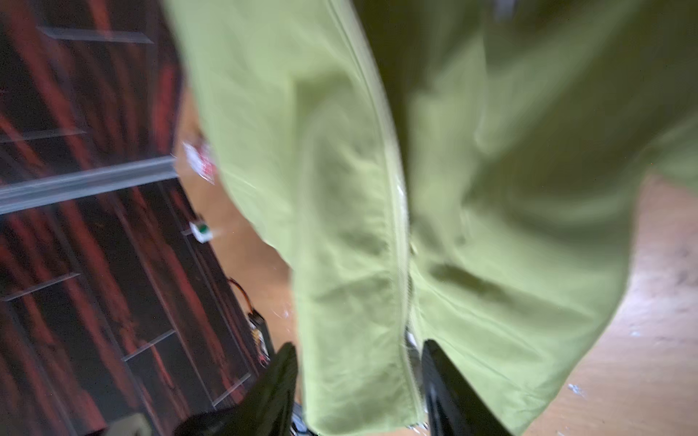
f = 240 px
> quick check: the zipper teeth left or right of the tool tip
right
> Relative to where the hand is now, is the lime-green jacket left or right?
right
> How far is the zipper teeth in front of your fingers, counting only the direction they point? Report lengths in millimeters. A rough figure will do. Just the number.
61
> Tell me the along-axis distance from the gripper's tips to the lime-green jacket. Report lengths in millimeters. A rough figure will do. Just the number.
62
